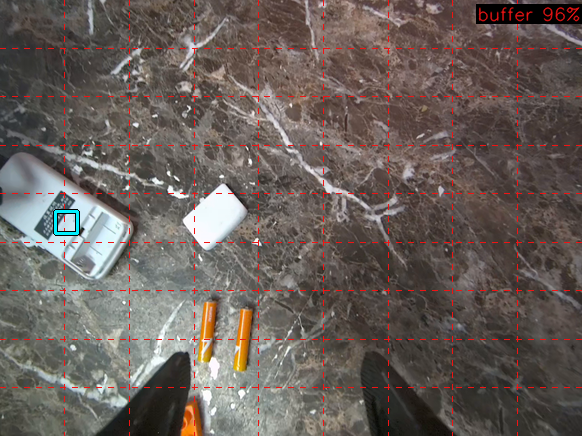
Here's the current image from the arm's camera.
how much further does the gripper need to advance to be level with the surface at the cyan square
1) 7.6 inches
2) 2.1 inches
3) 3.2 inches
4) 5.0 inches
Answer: 4)
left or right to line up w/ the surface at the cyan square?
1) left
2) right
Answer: 1)
